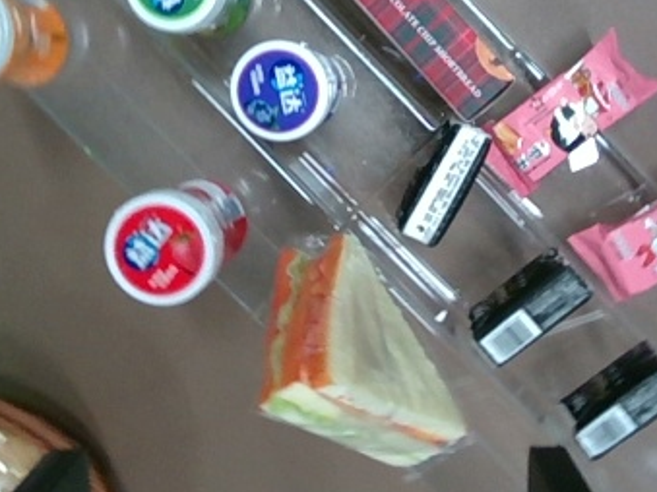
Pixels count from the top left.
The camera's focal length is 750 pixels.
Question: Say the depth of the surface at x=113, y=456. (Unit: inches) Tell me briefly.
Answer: The camera sees the surface at x=113, y=456 at a depth of 25.3 in.

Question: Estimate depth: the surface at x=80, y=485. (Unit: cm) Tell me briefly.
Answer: Looking through the camera, the surface at x=80, y=485 is about 14.0 cm away.

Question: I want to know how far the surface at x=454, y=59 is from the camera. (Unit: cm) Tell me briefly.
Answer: The z-distance from the camera to the surface at x=454, y=59 is 44.4 cm.

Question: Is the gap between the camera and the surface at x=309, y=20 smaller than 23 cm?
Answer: No

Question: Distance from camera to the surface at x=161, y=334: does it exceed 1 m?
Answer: No

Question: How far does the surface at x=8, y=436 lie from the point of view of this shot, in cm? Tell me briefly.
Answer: The surface at x=8, y=436 has a depth from the camera of 59.6 cm.

